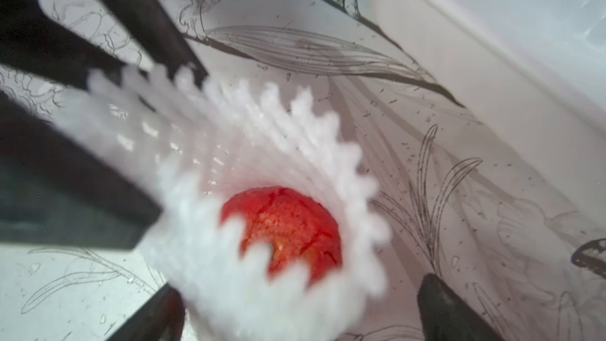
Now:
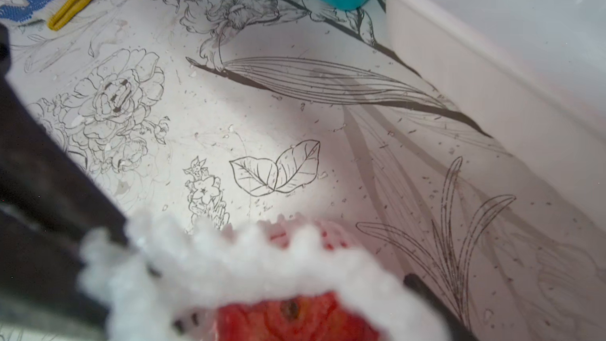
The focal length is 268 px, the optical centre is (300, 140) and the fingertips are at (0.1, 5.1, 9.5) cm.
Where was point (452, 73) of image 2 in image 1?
[431, 44]
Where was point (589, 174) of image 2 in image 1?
[546, 134]
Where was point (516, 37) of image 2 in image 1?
[488, 15]
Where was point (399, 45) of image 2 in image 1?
[383, 16]
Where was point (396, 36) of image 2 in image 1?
[380, 7]
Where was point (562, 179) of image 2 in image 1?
[523, 143]
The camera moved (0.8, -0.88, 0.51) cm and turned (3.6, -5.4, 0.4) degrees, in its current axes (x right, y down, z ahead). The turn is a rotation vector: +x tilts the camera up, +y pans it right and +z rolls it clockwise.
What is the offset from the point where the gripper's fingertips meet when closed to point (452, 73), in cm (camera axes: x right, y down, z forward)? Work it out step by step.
In image 1: (431, 44)
Lens distortion: small, but non-square pixels can throw off triangulation
Depth by eye ≈ 14.2 cm
Right of the camera ≈ 8.0 cm
Down from the camera ≈ -3.3 cm
From the fingertips = (right, down, depth) - fingertips = (8.0, -3.3, 14.2) - (0.1, 5.1, 9.5) = (7.9, -8.4, 4.7) cm
If I closed now, would that point be between the fingertips? no
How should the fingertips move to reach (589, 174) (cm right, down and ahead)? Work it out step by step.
In image 1: (546, 134)
Lens distortion: small, but non-square pixels can throw off triangulation
Depth by eye ≈ 10.6 cm
Right of the camera = (x - centre x) * depth / focal length = (589 - 300) * 10.6 / 268 = 11.4 cm
Down from the camera = (y - centre y) * depth / focal length = (174 - 140) * 10.6 / 268 = 1.3 cm
From the fingertips = (right, down, depth) - fingertips = (11.4, 1.3, 10.6) - (0.1, 5.1, 9.5) = (11.3, -3.8, 1.1) cm
If I closed now, would that point be between the fingertips? no
